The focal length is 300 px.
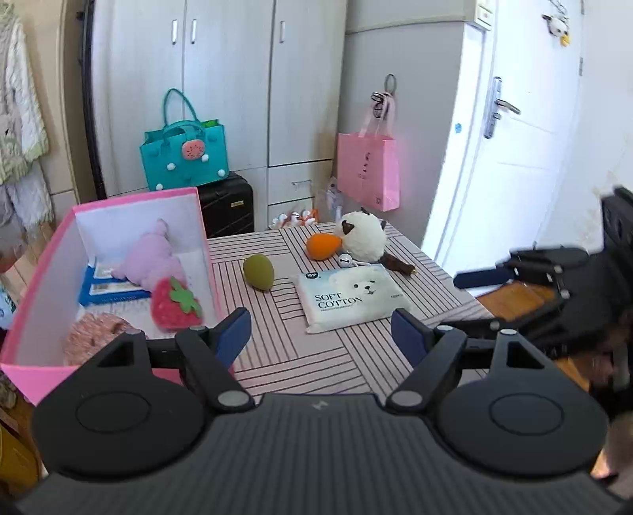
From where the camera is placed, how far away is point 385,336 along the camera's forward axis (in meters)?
0.33

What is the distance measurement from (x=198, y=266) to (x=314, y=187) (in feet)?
3.48

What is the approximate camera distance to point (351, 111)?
118.3 centimetres

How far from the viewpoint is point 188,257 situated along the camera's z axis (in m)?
0.41

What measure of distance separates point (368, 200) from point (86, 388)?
1063 millimetres

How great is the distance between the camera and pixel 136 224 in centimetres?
35.9

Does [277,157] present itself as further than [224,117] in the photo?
Yes

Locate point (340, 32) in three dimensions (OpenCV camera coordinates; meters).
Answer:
(0.097, -0.909, 1.029)

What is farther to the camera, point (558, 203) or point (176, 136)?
point (558, 203)

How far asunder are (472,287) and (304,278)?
206mm

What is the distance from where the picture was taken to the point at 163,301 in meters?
0.28

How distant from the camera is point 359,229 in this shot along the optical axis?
0.42 meters

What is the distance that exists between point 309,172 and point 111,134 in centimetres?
87.4

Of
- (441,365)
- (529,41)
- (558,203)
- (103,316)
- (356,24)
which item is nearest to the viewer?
(441,365)

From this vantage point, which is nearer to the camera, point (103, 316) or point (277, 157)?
point (103, 316)

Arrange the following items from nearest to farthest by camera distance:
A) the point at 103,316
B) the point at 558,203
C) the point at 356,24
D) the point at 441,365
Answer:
the point at 441,365 → the point at 103,316 → the point at 356,24 → the point at 558,203

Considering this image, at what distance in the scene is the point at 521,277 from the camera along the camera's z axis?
8.20 inches

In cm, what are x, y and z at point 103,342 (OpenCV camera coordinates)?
(-21.6, 9.9, 22.7)

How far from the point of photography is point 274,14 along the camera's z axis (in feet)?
2.83

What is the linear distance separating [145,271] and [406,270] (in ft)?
1.17

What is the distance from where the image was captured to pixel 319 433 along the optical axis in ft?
0.15

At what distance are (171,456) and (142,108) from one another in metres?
1.10

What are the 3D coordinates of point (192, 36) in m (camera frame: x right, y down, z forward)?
(-0.438, -0.724, 0.771)
